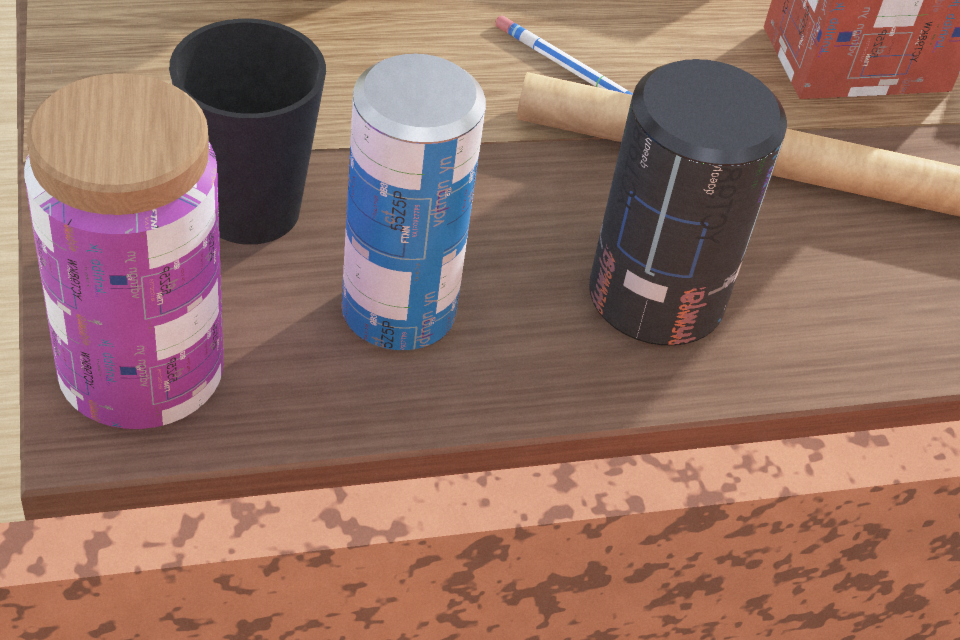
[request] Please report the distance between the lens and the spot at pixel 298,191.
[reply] about 70.7 cm
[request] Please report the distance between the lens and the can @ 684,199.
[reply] about 62.9 cm
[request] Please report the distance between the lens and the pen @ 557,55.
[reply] about 82.5 cm
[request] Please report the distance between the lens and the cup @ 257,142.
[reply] about 65.9 cm
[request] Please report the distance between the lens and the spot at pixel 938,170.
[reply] about 76.5 cm
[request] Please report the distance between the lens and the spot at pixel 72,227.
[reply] about 54.6 cm
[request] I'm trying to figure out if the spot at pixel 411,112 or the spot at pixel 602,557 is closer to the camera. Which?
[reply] the spot at pixel 602,557
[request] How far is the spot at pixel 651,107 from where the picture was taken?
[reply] about 62.5 cm
